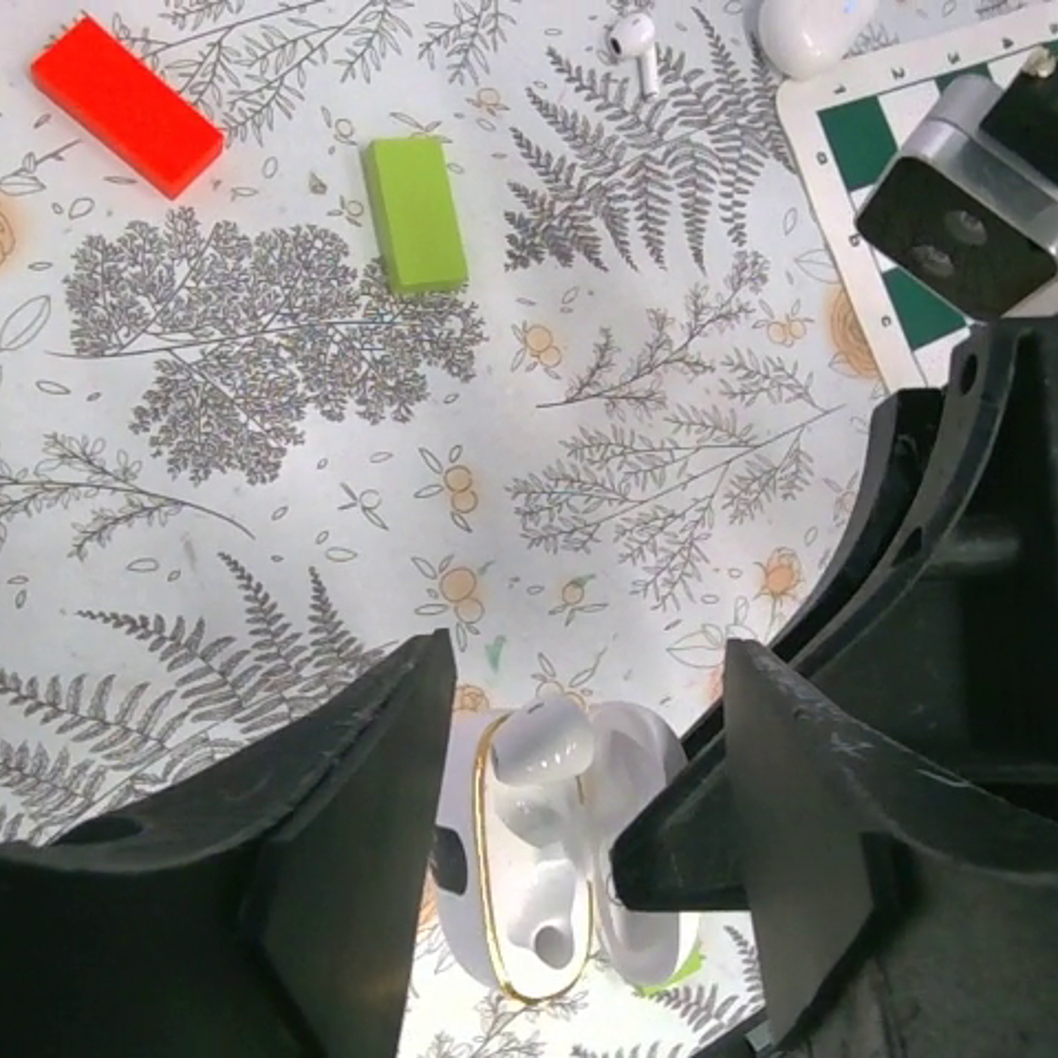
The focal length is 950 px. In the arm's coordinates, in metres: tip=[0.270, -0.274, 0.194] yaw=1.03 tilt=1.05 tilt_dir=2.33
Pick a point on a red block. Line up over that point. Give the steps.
Red block: at (95, 78)
Where the gripper would land: (358, 651)
Error right in the image ≈ -0.088 m
Error up in the image ≈ 0.171 m
Image right, in the arm's axes = (cos(yaw), sin(yaw)) = (cos(1.03), sin(1.03)) = (0.515, 0.857)
Image up, in the arm's axes = (-sin(yaw), cos(yaw)) = (-0.857, 0.515)
Move = error right * image right + error up * image up = -0.088 * (0.515, 0.857) + 0.171 * (-0.857, 0.515) = (-0.192, 0.013) m
Target = tip + move = (0.270, -0.274) + (-0.192, 0.013) = (0.078, -0.261) m
Length of the move = sqrt((-0.192)^2 + 0.013^2) = 0.192 m
Lined up to begin with (within 0.02 m)? 0.192 >= 0.02, so no
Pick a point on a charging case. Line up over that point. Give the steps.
Charging case: at (532, 904)
Where the gripper would land: (358, 651)
Error right in the image ≈ 0.004 m
Error up in the image ≈ -0.045 m
Image right, in the arm's axes = (cos(yaw), sin(yaw)) = (cos(1.03), sin(1.03)) = (0.515, 0.857)
Image up, in the arm's axes = (-sin(yaw), cos(yaw)) = (-0.857, 0.515)
Move = error right * image right + error up * image up = 0.004 * (0.515, 0.857) + (-0.045) * (-0.857, 0.515) = (0.041, -0.020) m
Target = tip + move = (0.270, -0.274) + (0.041, -0.020) = (0.311, -0.294) m
Length of the move = sqrt(0.041^2 + (-0.020)^2) = 0.046 m
Lined up to begin with (within 0.02 m)? 0.046 >= 0.02, so no
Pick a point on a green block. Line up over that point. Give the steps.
Green block: at (408, 177)
Where the gripper would land: (358, 651)
Error right in the image ≈ 0.008 m
Error up in the image ≈ 0.160 m
Image right, in the arm's axes = (cos(yaw), sin(yaw)) = (cos(1.03), sin(1.03)) = (0.515, 0.857)
Image up, in the arm's axes = (-sin(yaw), cos(yaw)) = (-0.857, 0.515)
Move = error right * image right + error up * image up = 0.008 * (0.515, 0.857) + 0.160 * (-0.857, 0.515) = (-0.133, 0.089) m
Target = tip + move = (0.270, -0.274) + (-0.133, 0.089) = (0.137, -0.185) m
Length of the move = sqrt((-0.133)^2 + 0.089^2) = 0.160 m
Lined up to begin with (within 0.02 m)? 0.160 >= 0.02, so no
